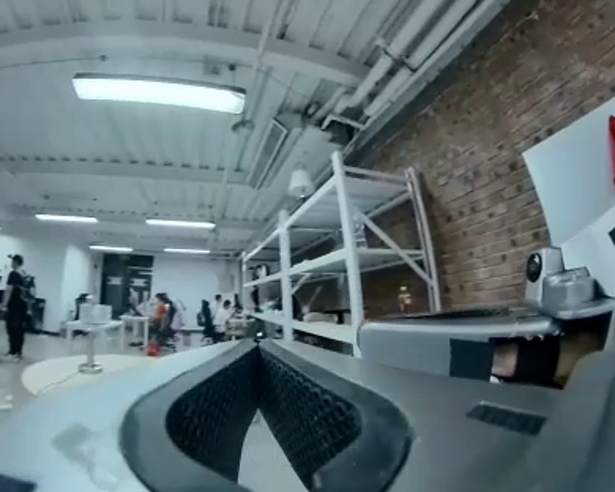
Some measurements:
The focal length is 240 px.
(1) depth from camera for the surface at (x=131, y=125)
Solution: 1.73 m
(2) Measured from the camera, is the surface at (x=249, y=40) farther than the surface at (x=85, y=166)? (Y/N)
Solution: N
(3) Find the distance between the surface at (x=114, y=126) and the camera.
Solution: 1.68 m
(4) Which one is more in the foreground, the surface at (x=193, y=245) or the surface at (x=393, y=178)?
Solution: The surface at (x=393, y=178)
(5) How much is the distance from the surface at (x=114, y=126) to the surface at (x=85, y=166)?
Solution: 0.94 m
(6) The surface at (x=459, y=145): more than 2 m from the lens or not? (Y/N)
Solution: N
